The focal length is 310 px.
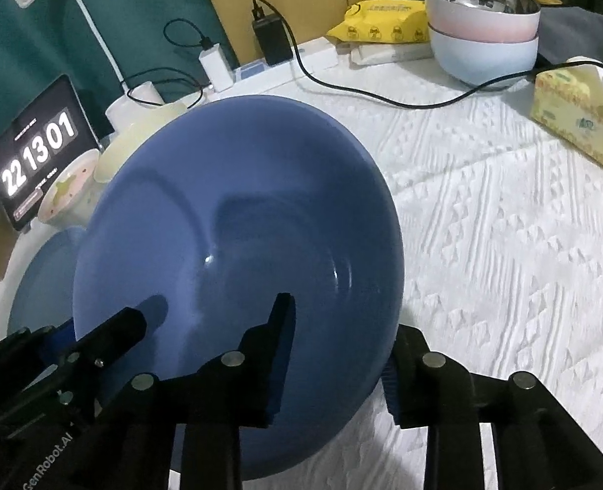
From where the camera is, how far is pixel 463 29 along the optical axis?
18.4 centimetres

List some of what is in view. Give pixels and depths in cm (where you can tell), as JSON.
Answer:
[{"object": "black cable", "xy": [386, 100]}, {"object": "tissue box", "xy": [595, 130]}, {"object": "bowl wall", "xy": [237, 244], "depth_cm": 18.7}]

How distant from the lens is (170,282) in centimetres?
18.1

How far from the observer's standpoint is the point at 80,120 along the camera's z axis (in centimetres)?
37.1

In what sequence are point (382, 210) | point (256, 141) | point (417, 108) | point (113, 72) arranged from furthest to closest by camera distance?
point (113, 72) → point (417, 108) → point (256, 141) → point (382, 210)

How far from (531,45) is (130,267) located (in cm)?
36.3

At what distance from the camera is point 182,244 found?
0.607 feet

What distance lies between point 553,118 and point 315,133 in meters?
0.216

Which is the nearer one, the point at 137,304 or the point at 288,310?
the point at 288,310

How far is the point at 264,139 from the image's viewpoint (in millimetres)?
149

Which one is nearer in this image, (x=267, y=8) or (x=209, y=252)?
(x=209, y=252)

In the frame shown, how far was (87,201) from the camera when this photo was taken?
0.289 m

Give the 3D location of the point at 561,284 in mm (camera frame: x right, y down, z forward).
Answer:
(151, 27, 132)

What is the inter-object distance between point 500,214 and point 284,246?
14.3 cm

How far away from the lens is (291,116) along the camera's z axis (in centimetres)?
12.9

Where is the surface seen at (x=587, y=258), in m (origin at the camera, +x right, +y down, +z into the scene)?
(0.178, 0.014, 0.129)

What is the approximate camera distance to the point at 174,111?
28.9 cm

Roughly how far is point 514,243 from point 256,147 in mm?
165
